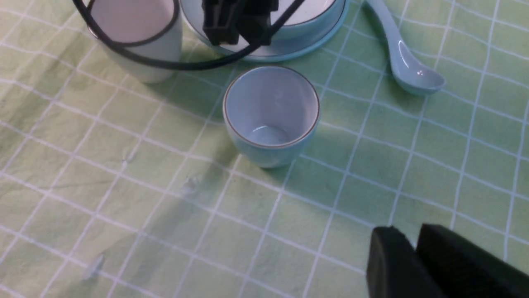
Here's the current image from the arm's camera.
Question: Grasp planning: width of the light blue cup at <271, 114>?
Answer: About 2.9 inches across.

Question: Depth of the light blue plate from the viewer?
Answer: It's 14.7 inches away.

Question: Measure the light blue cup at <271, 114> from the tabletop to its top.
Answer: It stands 3.0 inches high.

